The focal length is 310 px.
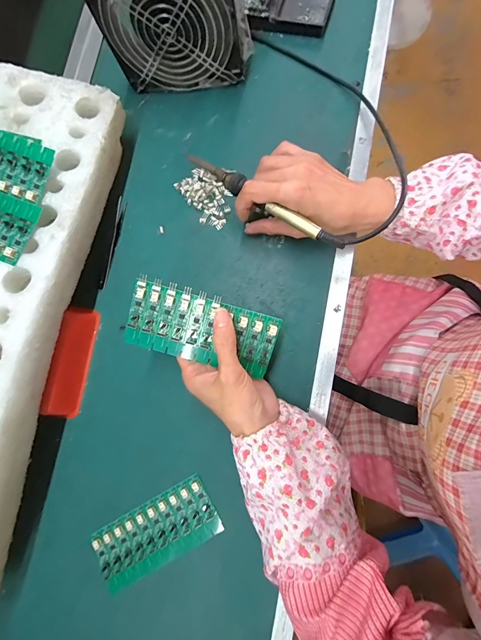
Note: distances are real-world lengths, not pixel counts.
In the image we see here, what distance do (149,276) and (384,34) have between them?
41.8 cm

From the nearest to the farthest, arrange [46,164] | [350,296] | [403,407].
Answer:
1. [46,164]
2. [403,407]
3. [350,296]

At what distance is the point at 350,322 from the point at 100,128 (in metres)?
0.416

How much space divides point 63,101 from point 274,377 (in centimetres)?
38.3

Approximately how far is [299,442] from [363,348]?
232 millimetres

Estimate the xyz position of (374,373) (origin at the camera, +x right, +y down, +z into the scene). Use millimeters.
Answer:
(191, 76, 433)

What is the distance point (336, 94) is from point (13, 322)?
0.442 m

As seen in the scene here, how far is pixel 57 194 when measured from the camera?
1.038 feet

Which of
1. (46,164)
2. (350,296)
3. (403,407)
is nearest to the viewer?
(46,164)

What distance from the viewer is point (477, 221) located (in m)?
0.280

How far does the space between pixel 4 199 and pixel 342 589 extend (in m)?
0.463

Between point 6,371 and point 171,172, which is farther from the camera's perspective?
point 171,172

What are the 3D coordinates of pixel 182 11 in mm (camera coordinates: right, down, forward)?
(-59, -317, 314)

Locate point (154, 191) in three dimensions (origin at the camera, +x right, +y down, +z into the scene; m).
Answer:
(-0.108, -0.163, 0.390)

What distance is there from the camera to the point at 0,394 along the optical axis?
271mm

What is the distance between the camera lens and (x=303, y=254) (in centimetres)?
35.6

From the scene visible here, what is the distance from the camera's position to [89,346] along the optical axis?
14.55 inches

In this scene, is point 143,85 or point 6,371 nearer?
point 6,371

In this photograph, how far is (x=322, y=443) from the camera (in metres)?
0.283

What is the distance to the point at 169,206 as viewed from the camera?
15.15 inches

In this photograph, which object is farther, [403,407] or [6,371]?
[403,407]

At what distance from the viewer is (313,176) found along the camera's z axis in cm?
28.9

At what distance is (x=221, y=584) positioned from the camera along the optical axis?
0.377 meters
